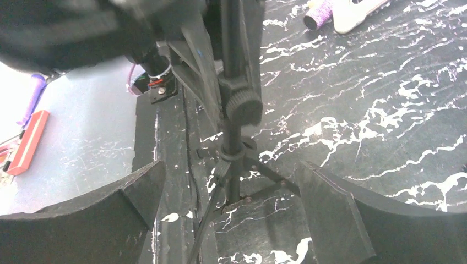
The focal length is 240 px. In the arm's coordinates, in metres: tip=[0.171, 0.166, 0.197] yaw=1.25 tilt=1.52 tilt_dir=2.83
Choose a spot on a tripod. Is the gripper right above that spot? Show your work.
Tripod: pixel (234, 109)
Where the gripper would land: (285, 236)
Offset right in the image ≈ 0.012 m (as if seen from straight overhead; perspective puts the point's pixel left of the landing spot)
Offset up in the image ≈ 0.020 m
Image right, in the arm's axes = (cos(yaw), sin(yaw)) = (cos(1.25), sin(1.25)) = (0.315, 0.949)
Image up, in the arm's axes = (-sin(yaw), cos(yaw)) = (-0.949, 0.315)
Move = offset right · image right + offset up · image up = 0.012 · (0.315, 0.949) + 0.020 · (-0.949, 0.315) = (-0.015, 0.018) m
New position = tip + move = (0.171, 0.166) + (-0.015, 0.018) = (0.156, 0.184) m
Length of the move = √((-0.015)² + 0.018²) = 0.023 m
Lined up (within 0.02 m)? 0.023 ≥ 0.02, so no
